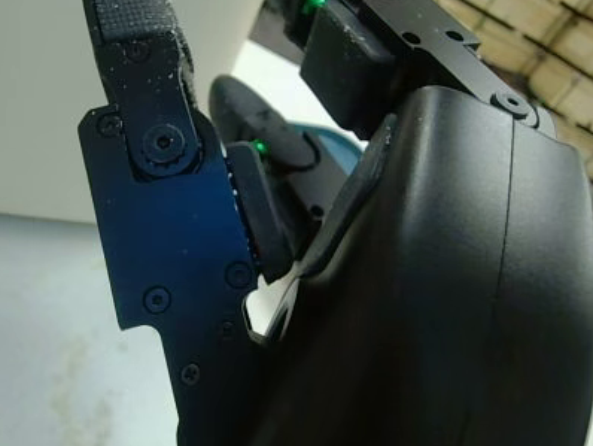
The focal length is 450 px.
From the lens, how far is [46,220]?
0.738 ft

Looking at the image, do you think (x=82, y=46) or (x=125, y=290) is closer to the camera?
(x=125, y=290)

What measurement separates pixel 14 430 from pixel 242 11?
17.8 cm

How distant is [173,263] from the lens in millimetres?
73

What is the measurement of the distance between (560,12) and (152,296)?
3.397m

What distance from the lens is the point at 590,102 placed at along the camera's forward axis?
2.892 metres

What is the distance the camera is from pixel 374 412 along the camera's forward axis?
0.056 m

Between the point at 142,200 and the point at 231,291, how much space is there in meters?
0.021

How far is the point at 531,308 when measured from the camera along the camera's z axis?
6.0 centimetres

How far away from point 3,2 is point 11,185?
83 mm

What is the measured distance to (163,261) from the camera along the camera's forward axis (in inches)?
2.89

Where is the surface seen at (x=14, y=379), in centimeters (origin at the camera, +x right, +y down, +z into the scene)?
(-10.5, 5.8, 16.7)

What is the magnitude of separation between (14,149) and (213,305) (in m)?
0.162

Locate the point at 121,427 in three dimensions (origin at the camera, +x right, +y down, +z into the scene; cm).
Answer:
(-6.7, 7.8, 17.4)

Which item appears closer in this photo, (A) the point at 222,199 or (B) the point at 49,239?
(A) the point at 222,199

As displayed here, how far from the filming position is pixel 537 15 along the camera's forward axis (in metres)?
2.772

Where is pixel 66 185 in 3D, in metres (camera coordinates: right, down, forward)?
(-0.109, -0.018, 0.208)

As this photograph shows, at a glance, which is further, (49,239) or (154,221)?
(49,239)

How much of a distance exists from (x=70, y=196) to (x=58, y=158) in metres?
0.022

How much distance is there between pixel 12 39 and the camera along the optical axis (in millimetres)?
156

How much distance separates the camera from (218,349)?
0.073 metres
